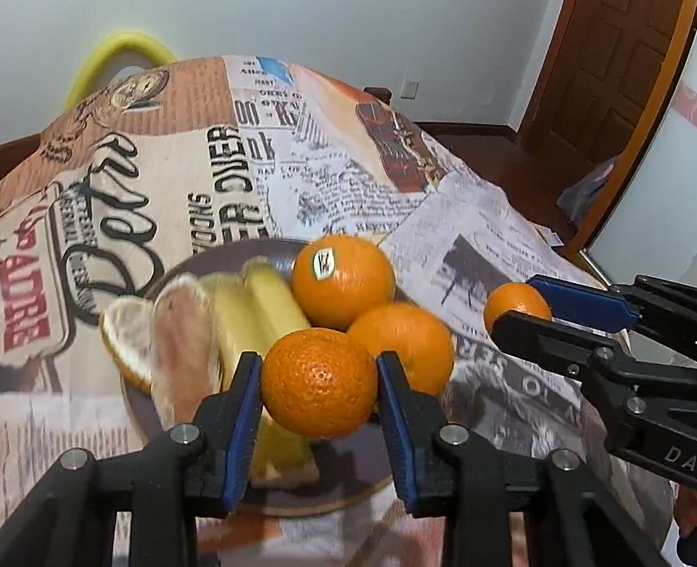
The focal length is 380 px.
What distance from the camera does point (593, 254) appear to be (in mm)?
1241

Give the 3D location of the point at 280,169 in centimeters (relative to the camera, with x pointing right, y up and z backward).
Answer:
(-7.6, 12.8, -40.9)

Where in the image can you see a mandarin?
[319,387]

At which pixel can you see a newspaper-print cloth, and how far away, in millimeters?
[173,189], 345 millimeters

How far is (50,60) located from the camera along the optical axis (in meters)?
0.813

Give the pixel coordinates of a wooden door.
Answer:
[623,10]

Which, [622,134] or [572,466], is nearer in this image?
[572,466]

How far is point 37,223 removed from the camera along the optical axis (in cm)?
24.6

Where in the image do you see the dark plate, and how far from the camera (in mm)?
[355,458], 193 mm

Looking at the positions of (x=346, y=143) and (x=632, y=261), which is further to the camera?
(x=632, y=261)

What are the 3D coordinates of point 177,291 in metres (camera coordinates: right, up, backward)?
(-0.071, -0.004, -0.146)

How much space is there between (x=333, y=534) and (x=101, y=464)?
0.458 feet

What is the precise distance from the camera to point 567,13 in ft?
4.678

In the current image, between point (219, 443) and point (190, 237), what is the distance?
0.255 meters

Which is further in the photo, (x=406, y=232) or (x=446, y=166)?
(x=446, y=166)

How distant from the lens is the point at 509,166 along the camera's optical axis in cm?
187.9

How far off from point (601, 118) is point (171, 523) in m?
2.182

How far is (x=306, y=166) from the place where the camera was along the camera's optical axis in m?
0.425

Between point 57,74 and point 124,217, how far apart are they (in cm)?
116.4

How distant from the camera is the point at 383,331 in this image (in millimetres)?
193

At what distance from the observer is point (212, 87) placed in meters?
0.457
